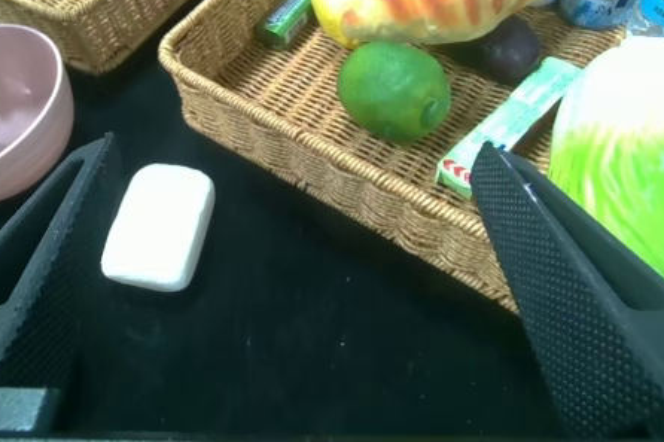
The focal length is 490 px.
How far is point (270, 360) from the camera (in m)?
0.288
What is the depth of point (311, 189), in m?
0.338
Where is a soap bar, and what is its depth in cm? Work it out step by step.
Location: (160, 228)
Edges: (141, 287), (176, 166)
Size in pixels = √((176 − 141)² + (287 − 166)²) = 126 px
Real size ≈ 8.7 cm
Distance from the camera = focal length × real size ÷ size in pixels = 490 × 8.7 ÷ 126 = 33.8 cm
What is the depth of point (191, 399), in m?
0.281
